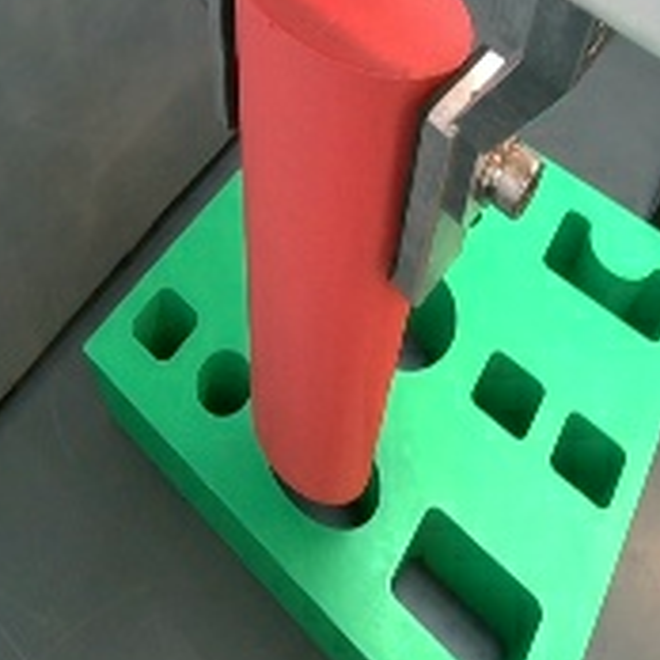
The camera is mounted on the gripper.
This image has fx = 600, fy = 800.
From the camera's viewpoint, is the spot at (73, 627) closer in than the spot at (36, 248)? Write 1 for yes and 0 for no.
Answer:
1
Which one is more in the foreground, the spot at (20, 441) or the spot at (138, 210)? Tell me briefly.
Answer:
The spot at (20, 441) sits closer.
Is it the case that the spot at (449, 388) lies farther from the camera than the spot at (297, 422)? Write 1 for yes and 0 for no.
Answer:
1
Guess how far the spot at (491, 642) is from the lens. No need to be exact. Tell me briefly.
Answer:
Depth: 278 millimetres.
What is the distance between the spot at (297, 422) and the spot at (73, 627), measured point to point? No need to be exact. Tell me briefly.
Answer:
Close to 157 millimetres.
